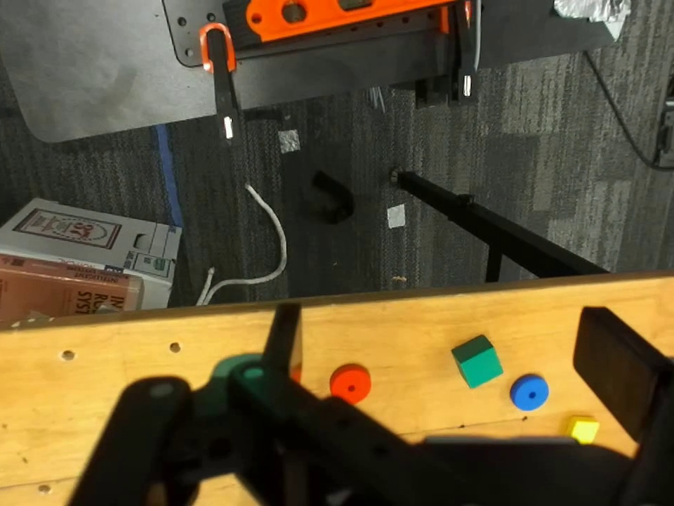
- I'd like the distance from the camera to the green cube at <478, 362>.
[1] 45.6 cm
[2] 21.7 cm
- [1] 45.6 cm
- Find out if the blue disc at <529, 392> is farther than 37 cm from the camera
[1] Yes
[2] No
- [1] Yes
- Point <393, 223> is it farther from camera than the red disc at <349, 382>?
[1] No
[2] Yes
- [2] Yes
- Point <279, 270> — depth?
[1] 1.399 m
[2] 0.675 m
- [1] 1.399 m
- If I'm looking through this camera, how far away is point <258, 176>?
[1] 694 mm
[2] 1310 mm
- [2] 1310 mm
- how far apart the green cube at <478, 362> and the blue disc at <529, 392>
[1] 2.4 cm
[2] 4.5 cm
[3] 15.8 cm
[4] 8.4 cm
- [4] 8.4 cm
